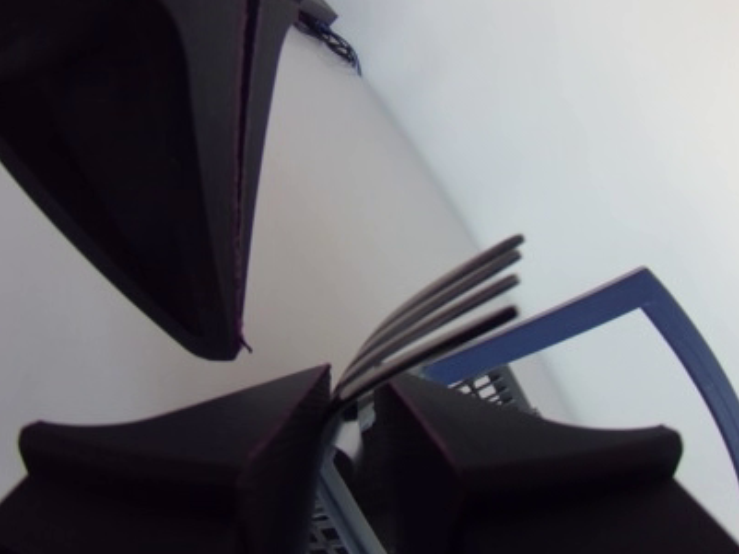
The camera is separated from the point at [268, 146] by 15.5 inches.
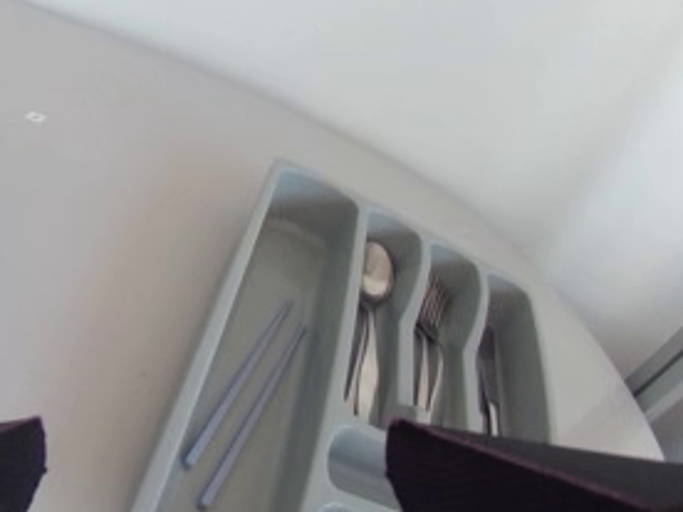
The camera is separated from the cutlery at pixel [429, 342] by 19.3 inches.
